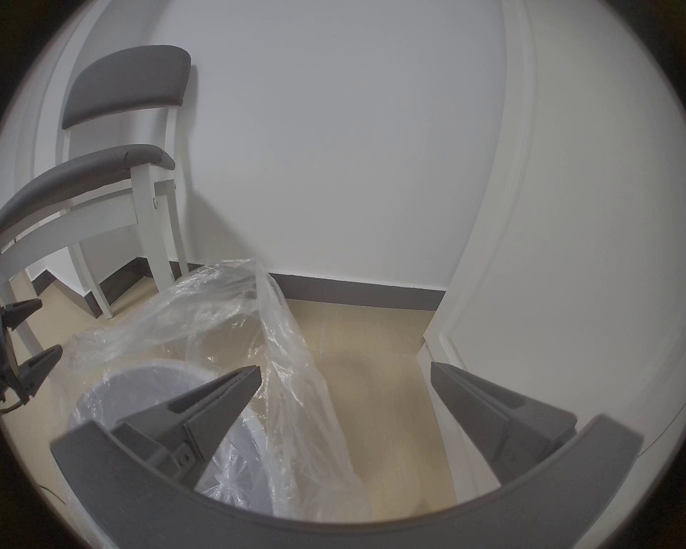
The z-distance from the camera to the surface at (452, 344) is 12.3in.
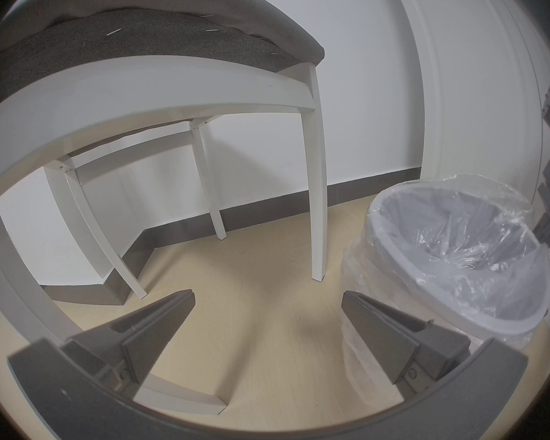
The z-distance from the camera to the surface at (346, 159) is 23.5in.
